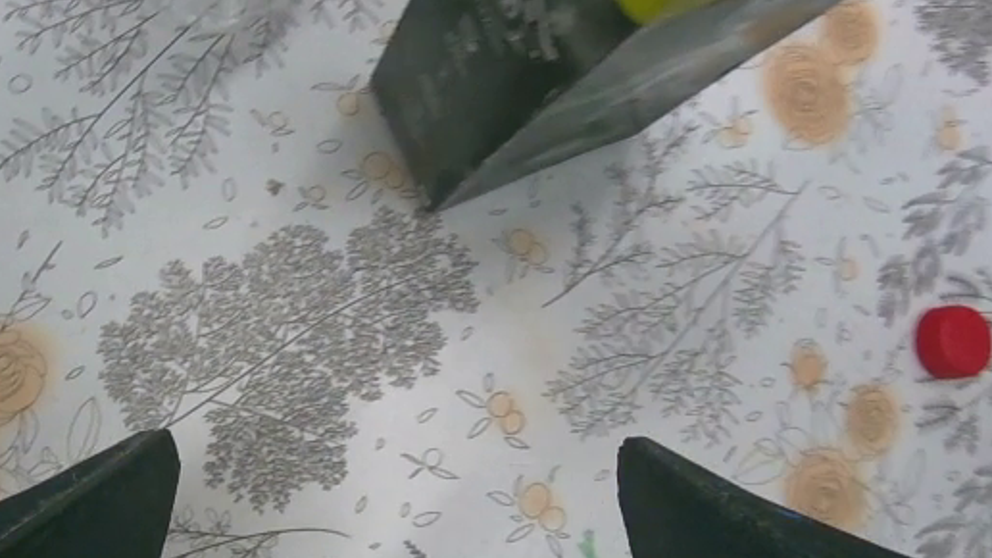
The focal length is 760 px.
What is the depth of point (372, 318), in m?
0.26
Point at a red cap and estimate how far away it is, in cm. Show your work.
Location: (952, 333)
Edges: (954, 304), (954, 378)
Span in pixels = 378 - 304 = 74 px
True span ≈ 3.1 cm
Depth = focal length * true span / span in pixels = 760 * 3.1 / 74 = 31.8 cm
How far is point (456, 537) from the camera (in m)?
0.26
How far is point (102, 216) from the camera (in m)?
0.24
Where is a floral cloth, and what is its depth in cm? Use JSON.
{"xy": [95, 220], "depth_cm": 24.3}
